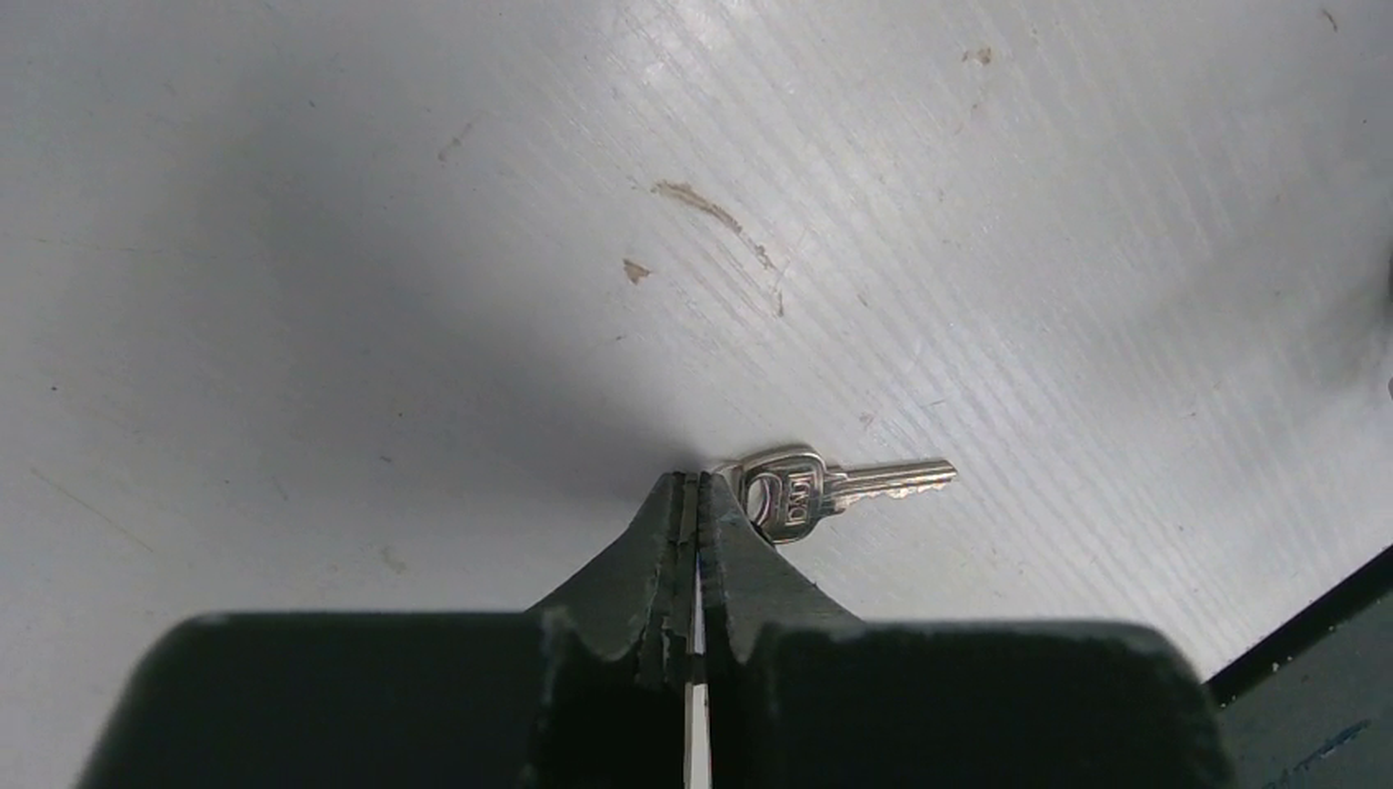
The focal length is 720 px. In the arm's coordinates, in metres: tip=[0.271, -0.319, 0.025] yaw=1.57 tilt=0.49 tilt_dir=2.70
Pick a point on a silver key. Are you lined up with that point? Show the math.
Silver key: at (822, 487)
Where the gripper would land: (696, 486)
Gap right in the picture ≈ 0.028 m
Gap up in the picture ≈ -0.003 m
Picture right, in the arm's axes = (cos(yaw), sin(yaw)) = (cos(1.57), sin(1.57)) = (0.001, 1.000)
Picture up, in the arm's axes = (-sin(yaw), cos(yaw)) = (-1.000, 0.001)
Move = gap right * picture right + gap up * picture up = 0.028 * (0.001, 1.000) + (-0.003) * (-1.000, 0.001) = (0.003, 0.028) m
New position = tip + move = (0.271, -0.319) + (0.003, 0.028) = (0.274, -0.291) m
Length of the move = sqrt(0.003^2 + 0.028^2) = 0.028 m
Lined up (within 0.02 m)? 0.028 >= 0.02, so no
